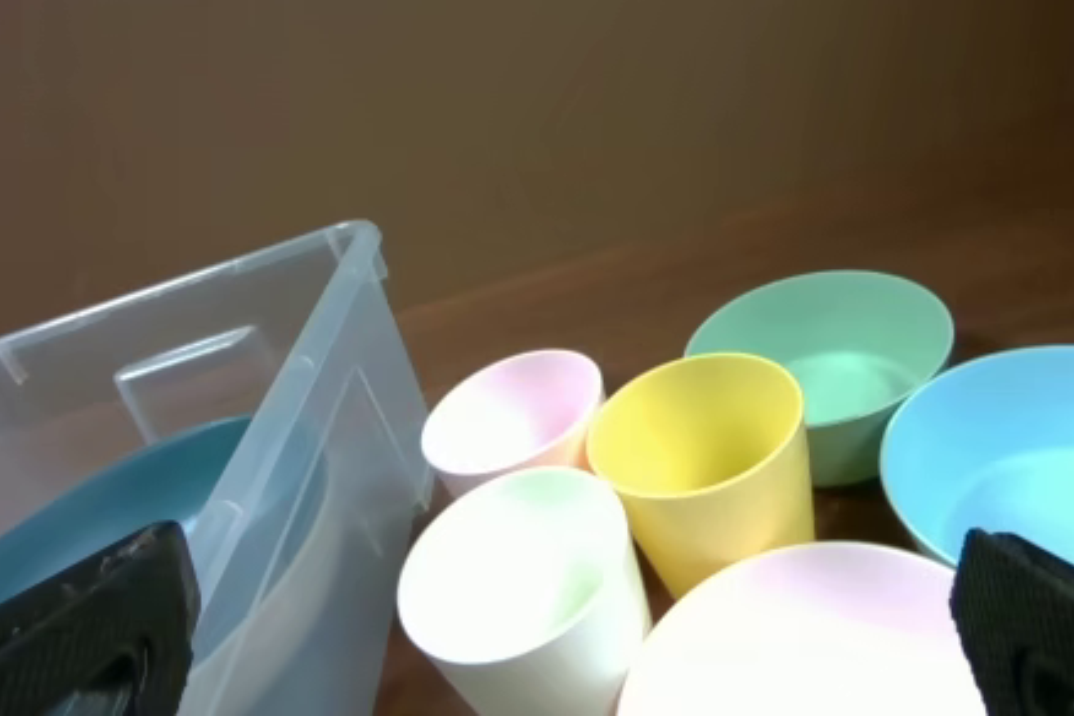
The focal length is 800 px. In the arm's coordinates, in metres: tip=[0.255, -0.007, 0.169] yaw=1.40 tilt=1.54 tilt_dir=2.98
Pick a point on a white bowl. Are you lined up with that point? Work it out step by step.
White bowl: at (803, 643)
Spot straight below the gripper: below the image
Error right in the image ≈ 0.018 m
Error up in the image ≈ 0.107 m
Image right, in the arm's axes = (cos(yaw), sin(yaw)) = (cos(1.40), sin(1.40)) = (0.170, 0.985)
Image up, in the arm's axes = (-sin(yaw), cos(yaw)) = (-0.985, 0.170)
Move = error right * image right + error up * image up = 0.018 * (0.170, 0.985) + 0.107 * (-0.985, 0.170) = (-0.102, 0.036) m
Goal = tip + move = (0.255, -0.007) + (-0.102, 0.036) = (0.153, 0.029) m
Length of the move = sqrt((-0.102)^2 + 0.036^2) = 0.108 m
Lined up (within 0.02 m)? 0.108 >= 0.02, so no
